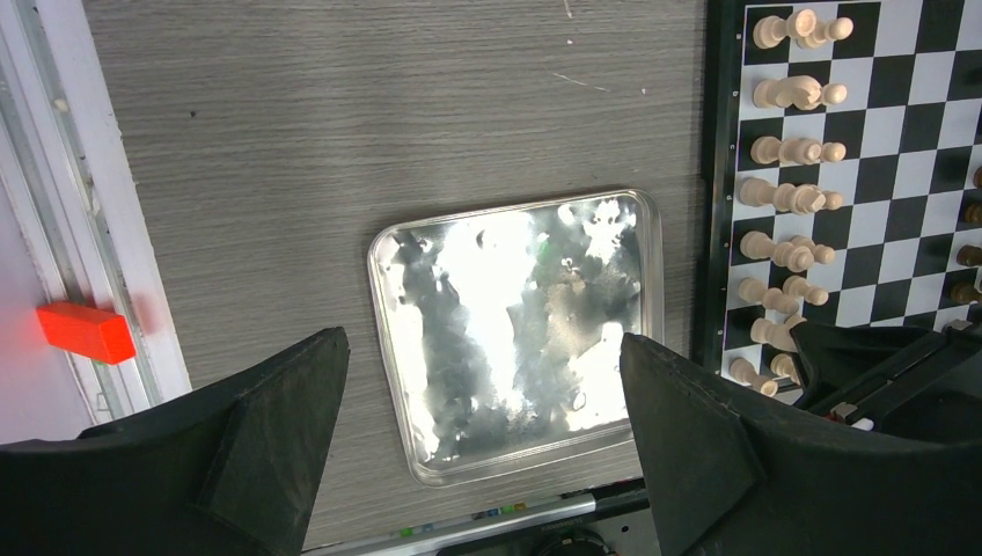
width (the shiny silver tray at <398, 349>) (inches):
7.7
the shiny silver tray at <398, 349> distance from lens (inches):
12.4
